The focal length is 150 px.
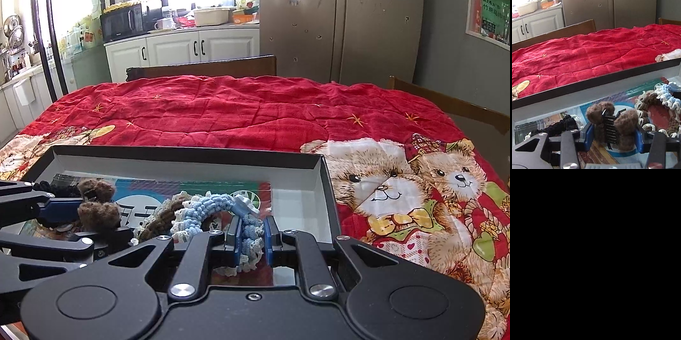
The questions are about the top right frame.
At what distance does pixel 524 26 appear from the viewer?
1.391 meters

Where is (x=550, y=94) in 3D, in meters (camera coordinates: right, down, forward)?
(-0.066, 0.013, 0.199)

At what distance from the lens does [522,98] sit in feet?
0.625

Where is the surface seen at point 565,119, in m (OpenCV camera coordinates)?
(-0.036, 0.039, 0.162)

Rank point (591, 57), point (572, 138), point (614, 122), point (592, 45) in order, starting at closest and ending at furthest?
point (572, 138), point (614, 122), point (591, 57), point (592, 45)

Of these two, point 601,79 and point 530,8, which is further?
point 530,8

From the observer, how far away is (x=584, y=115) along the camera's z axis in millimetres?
196

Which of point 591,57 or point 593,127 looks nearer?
point 593,127

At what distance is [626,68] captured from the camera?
0.957 ft

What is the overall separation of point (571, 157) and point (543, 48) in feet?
1.321

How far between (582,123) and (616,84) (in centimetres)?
7.9

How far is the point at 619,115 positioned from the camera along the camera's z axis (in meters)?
0.131

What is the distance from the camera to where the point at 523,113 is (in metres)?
0.193

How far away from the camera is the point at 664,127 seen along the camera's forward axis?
0.161 metres

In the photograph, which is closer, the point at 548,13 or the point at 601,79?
the point at 601,79

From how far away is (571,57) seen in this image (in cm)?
34.9

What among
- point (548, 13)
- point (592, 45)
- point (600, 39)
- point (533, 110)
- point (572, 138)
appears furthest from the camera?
point (548, 13)

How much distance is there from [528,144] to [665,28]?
0.569m

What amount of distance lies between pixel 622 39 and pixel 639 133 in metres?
0.360

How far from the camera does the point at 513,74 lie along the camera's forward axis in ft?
1.059

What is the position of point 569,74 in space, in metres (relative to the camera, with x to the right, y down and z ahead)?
(-0.055, -0.020, 0.293)

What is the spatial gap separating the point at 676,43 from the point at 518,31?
1592 mm

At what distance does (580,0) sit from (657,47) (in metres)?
1.001
